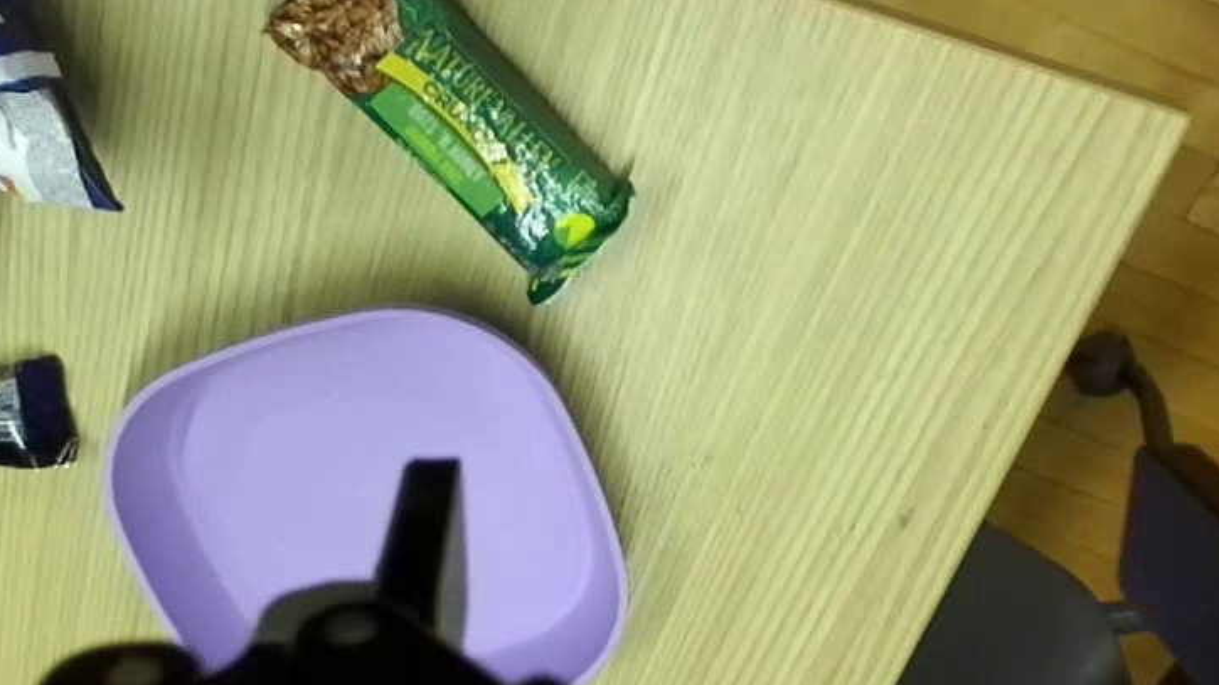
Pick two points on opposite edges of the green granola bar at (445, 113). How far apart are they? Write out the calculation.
Physical size ≈ 4.2 cm
Edge pixels: (410, 149), (502, 58)
Apparent size = √((502 - 410)² + (149 - 58)²) = 129 px
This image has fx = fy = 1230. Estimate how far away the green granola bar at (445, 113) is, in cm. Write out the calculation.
Depth = focal length × physical size / apparent size = 1230 × 4.2 / 129 = 40.0 cm
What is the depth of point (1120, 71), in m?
1.108
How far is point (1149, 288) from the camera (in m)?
1.199
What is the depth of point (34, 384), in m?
0.469
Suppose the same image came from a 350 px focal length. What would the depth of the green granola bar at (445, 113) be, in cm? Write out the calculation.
Depth = focal length × physical size / apparent size = 350 × 4.2 / 129 = 11.4 cm
